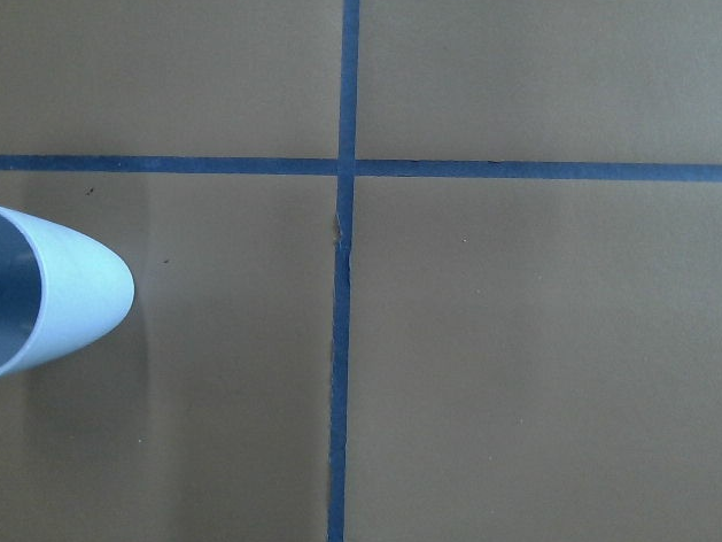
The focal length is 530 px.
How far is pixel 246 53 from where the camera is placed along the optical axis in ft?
1.069

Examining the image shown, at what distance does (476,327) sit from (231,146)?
0.611ft

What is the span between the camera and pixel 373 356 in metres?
0.322

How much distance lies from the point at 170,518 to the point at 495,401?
21.2cm

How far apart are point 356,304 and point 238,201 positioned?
0.096 meters

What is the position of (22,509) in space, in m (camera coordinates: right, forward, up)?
(-0.213, 0.332, -0.150)

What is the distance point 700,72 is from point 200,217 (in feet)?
1.028

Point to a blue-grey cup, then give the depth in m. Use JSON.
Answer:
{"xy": [48, 295], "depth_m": 0.225}

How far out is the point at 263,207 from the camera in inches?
12.81

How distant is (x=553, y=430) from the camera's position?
0.318 meters

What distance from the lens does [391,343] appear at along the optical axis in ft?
1.056

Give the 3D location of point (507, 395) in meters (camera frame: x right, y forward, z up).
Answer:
(0.088, 0.319, -0.075)

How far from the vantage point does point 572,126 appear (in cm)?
31.7

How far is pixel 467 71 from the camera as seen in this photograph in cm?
32.0

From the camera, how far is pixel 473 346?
1.049ft
